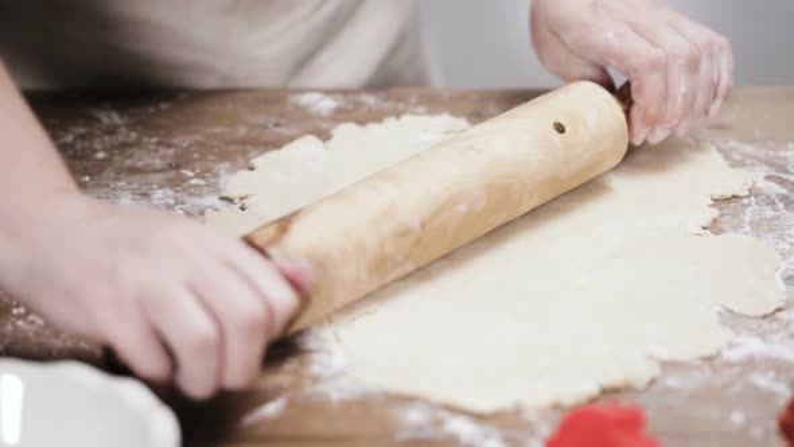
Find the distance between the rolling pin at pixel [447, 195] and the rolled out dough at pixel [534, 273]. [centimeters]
approximately 8.1 cm

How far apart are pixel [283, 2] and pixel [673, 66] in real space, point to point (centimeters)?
approximately 35.6 cm

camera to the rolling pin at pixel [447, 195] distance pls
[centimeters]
approximately 97.1 cm

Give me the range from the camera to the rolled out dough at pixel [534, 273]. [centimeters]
approximately 98.4 cm

